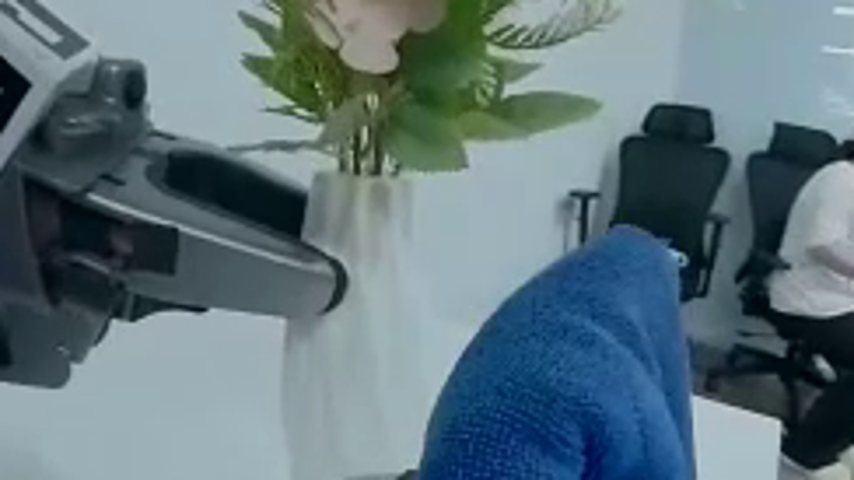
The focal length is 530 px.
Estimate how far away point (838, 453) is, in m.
1.545
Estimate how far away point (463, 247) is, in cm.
171.7
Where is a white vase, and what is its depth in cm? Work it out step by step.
Location: (351, 376)
Endpoints: (288, 331), (425, 331)
Span in the image = 425 - 288 = 137 px
True span: about 5.7 cm
Distance from the camera = focal length * true span / span in the image = 530 * 5.7 / 137 = 22.1 cm
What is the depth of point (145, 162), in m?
0.198
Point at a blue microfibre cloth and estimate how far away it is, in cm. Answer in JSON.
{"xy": [561, 404], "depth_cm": 8.1}
